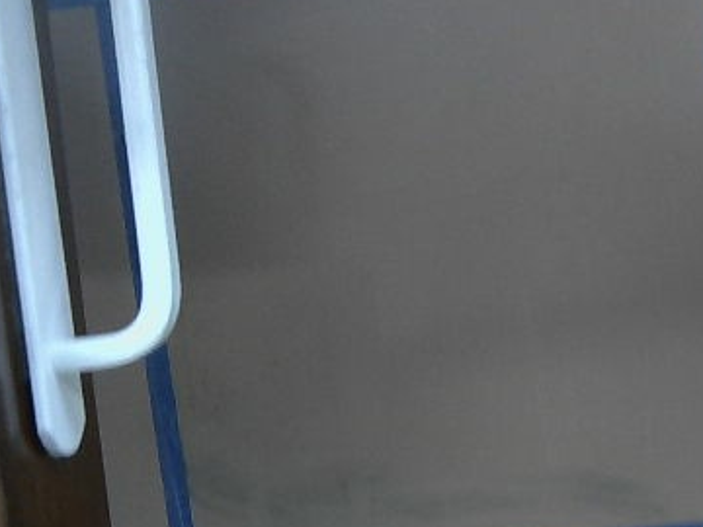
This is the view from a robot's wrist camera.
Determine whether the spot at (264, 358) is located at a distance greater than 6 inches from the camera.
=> Yep
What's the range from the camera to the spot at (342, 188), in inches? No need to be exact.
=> Roughly 14 inches
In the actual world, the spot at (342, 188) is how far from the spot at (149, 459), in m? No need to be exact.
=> Roughly 0.13 metres
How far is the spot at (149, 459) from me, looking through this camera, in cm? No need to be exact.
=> Roughly 37 centimetres
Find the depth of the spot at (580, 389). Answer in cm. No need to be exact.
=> Roughly 35 centimetres
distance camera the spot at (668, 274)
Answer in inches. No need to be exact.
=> Roughly 14 inches
